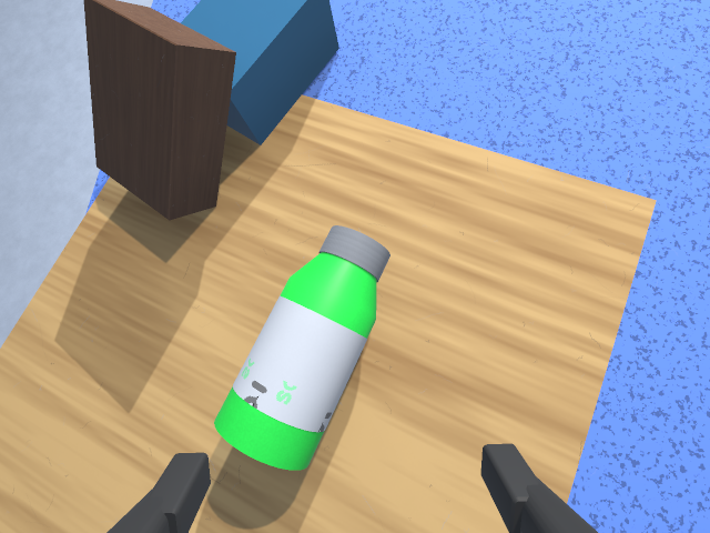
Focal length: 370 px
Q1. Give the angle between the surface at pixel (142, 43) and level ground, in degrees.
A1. 44 degrees.

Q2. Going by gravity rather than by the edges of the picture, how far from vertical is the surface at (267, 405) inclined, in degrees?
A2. 86 degrees.

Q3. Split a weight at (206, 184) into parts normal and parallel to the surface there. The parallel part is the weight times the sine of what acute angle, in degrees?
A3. 90 degrees.

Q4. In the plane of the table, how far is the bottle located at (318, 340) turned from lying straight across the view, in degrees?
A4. 64 degrees.

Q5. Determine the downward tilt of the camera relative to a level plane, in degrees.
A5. 73 degrees.

